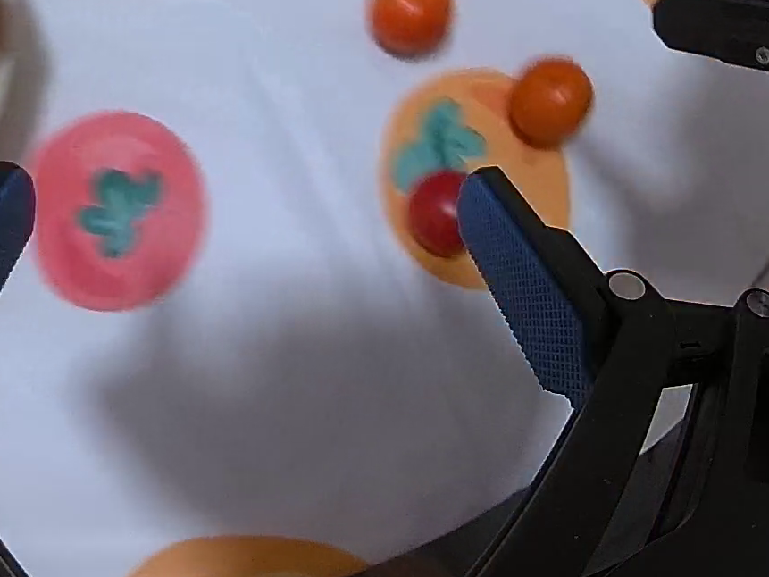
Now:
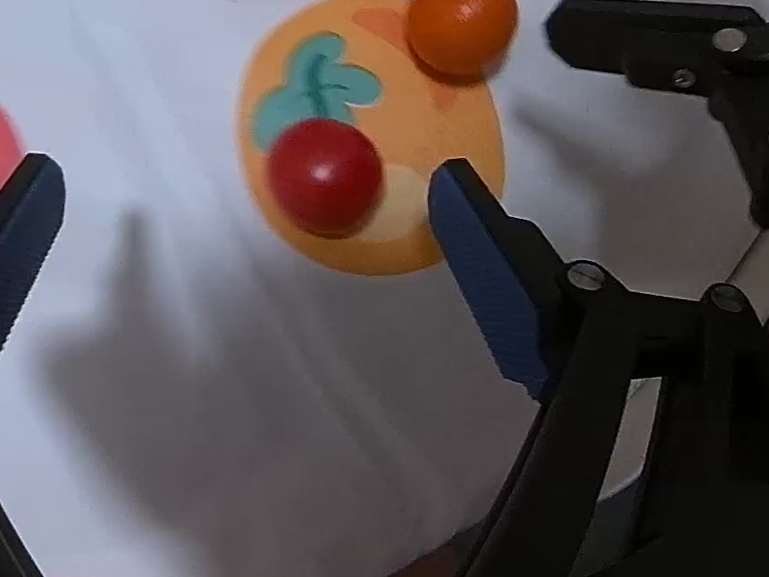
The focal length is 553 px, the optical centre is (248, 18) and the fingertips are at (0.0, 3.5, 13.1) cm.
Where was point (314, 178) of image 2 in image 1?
[441, 213]
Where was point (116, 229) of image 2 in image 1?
[280, 246]
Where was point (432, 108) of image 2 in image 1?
[522, 164]
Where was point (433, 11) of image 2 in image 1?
[534, 93]
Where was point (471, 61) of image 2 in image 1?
[556, 132]
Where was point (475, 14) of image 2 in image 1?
[566, 100]
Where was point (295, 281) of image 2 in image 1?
[424, 295]
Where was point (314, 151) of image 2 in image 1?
[441, 193]
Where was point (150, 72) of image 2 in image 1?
[311, 121]
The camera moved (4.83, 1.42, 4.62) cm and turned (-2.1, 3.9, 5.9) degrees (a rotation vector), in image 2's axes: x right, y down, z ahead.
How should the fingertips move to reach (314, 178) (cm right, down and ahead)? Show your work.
Match in image 1: (441, 213)
Lens distortion: too large to triangulate
Depth by eye ≈ 14.1 cm
Right of the camera = (x - centre x) × depth / focal length = (314 - 248) × 14.1 / 553 = 1.7 cm
Down from the camera = (y - centre y) × depth / focal length = (178 - 18) × 14.1 / 553 = 4.1 cm
Offset = (right, down, depth) - fingertips = (1.7, 4.1, 14.1) - (0.0, 3.5, 13.1) = (1.7, 0.6, 1.0) cm
Would closing now pinch that exact spot? maybe
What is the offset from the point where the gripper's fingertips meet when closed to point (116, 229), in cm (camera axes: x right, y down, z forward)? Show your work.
Match in image 1: (280, 246)
Lens distortion: too large to triangulate
Depth by eye ≈ 15.7 cm
Right of the camera ≈ -4.0 cm
Down from the camera ≈ 6.5 cm
Offset = (right, down, depth) - fingertips = (-4.0, 6.5, 15.7) - (0.0, 3.5, 13.1) = (-4.0, 3.0, 2.6) cm
Would closing now pinch that exact spot? no
